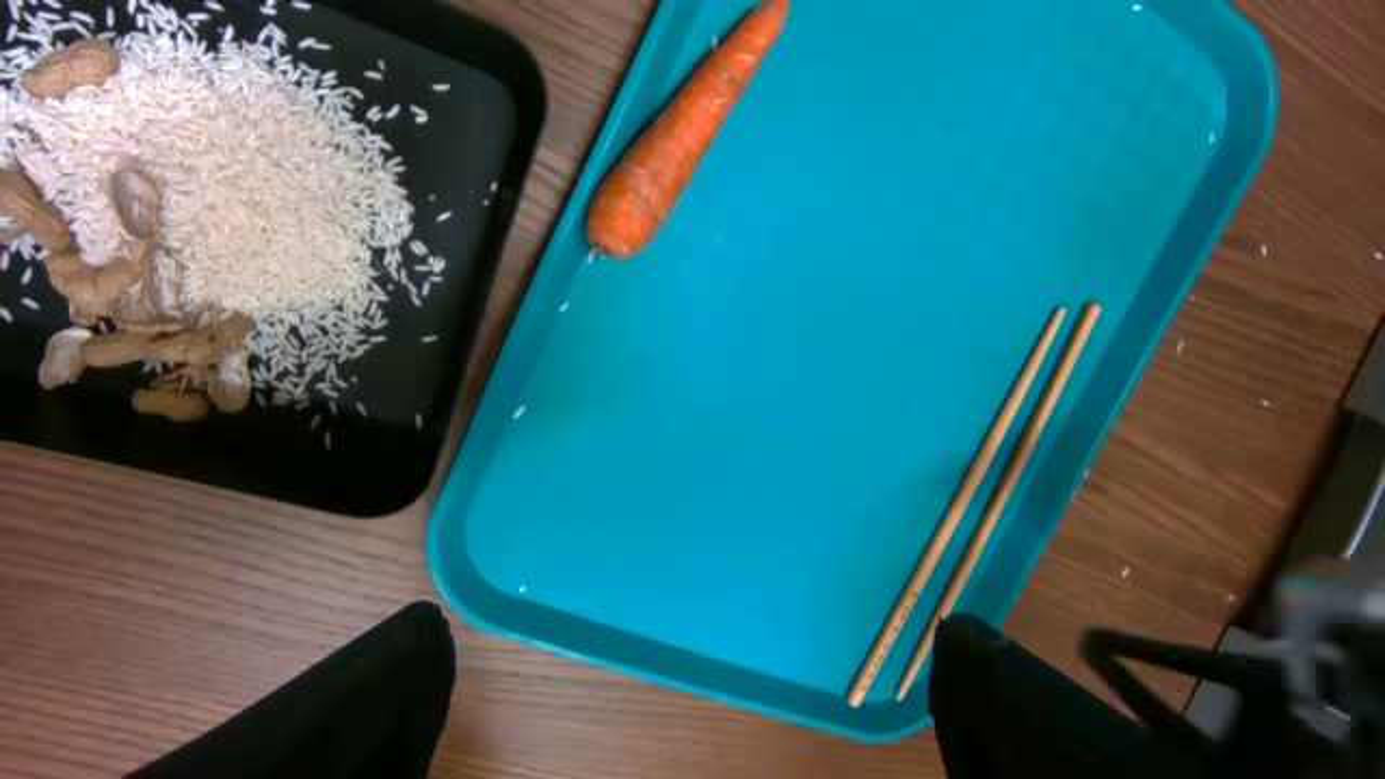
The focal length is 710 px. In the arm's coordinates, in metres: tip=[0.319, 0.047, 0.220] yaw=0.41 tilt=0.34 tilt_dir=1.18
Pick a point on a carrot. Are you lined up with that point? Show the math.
Carrot: at (645, 182)
Spot straight below the gripper: (564, 357)
Error right in the picture ≈ 0.032 m
Error up in the picture ≈ 0.073 m
Picture right, in the arm's axes = (cos(yaw), sin(yaw)) = (cos(0.41), sin(0.41)) = (0.917, 0.399)
Picture up, in the arm's axes = (-sin(yaw), cos(yaw)) = (-0.399, 0.917)
Move = error right × picture right + error up × picture up = 0.032 × (0.917, 0.399) + 0.073 × (-0.399, 0.917) = (0.000, 0.080) m
Target = tip + move = (0.319, 0.047) + (0.000, 0.080) = (0.319, 0.127) m
Distance to move = √(0.000² + 0.080²) = 0.080 m
Lined up (within 0.02 m)? 0.080 ≥ 0.02, so no
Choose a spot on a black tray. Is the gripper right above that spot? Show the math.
Black tray: at (252, 453)
Spot straight below the gripper: (564, 357)
Error right in the picture ≈ -0.126 m
Error up in the picture ≈ -0.035 m
Picture right, in the arm's axes = (cos(yaw), sin(yaw)) = (cos(0.41), sin(0.41)) = (0.917, 0.399)
Picture up, in the arm's axes = (-sin(yaw), cos(yaw)) = (-0.399, 0.917)
Move = error right × picture right + error up × picture up = -0.126 × (0.917, 0.399) + (-0.035) × (-0.399, 0.917) = (-0.102, -0.082) m
Target = tip + move = (0.319, 0.047) + (-0.102, -0.082) = (0.217, -0.035) m
Distance to move = √((-0.102)² + (-0.082)²) = 0.131 m
Lined up (within 0.02 m)? 0.131 ≥ 0.02, so no
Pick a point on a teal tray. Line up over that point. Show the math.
Teal tray: at (983, 161)
Spot straight below the gripper: (564, 357)
Error right in the picture ≈ 0.200 m
Error up in the picture ≈ 0.091 m
Picture right, in the arm's axes = (cos(yaw), sin(yaw)) = (cos(0.41), sin(0.41)) = (0.917, 0.399)
Picture up, in the arm's axes = (-sin(yaw), cos(yaw)) = (-0.399, 0.917)
Move = error right × picture right + error up × picture up = 0.200 × (0.917, 0.399) + 0.091 × (-0.399, 0.917) = (0.147, 0.163) m
Target = tip + move = (0.319, 0.047) + (0.147, 0.163) = (0.466, 0.210) m
Distance to move = √(0.147² + 0.163²) = 0.219 m
Already lined up (within 0.02 m)? 0.219 ≥ 0.02, so no
